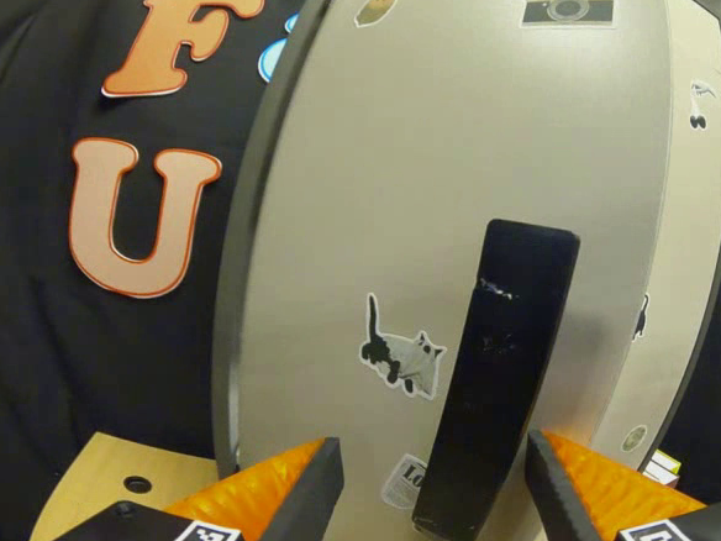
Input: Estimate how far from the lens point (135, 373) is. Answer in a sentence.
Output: The range from the camera to point (135, 373) is 67.9 cm.
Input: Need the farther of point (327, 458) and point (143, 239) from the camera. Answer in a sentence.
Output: Of point (327, 458) and point (143, 239), the one farther from the camera is point (143, 239).
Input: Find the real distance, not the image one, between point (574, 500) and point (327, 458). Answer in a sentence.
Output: The actual distance between point (574, 500) and point (327, 458) is close to 8.9 cm.
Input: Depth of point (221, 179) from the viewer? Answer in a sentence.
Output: Measured from the camera, point (221, 179) is 65.8 cm away.
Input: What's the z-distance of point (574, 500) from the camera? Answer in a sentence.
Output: In this image, the depth of point (574, 500) is roughly 8.3 cm.
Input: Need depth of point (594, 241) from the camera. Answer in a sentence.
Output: In camera coordinates, point (594, 241) has a depth of 12.3 cm.
